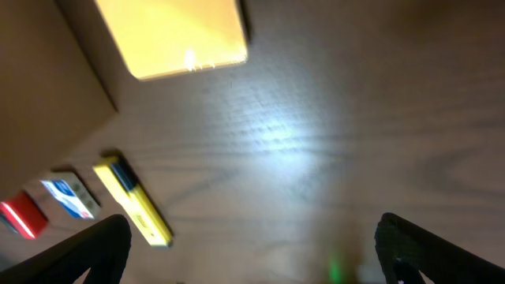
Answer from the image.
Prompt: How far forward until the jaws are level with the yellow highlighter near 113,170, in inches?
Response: approximately 4.4 inches

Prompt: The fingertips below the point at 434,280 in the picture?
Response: no

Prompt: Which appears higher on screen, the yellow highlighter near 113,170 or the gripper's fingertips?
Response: the yellow highlighter near 113,170

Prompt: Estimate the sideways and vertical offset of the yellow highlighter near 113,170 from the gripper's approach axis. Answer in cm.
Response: 11.6 centimetres left and 4.0 centimetres down

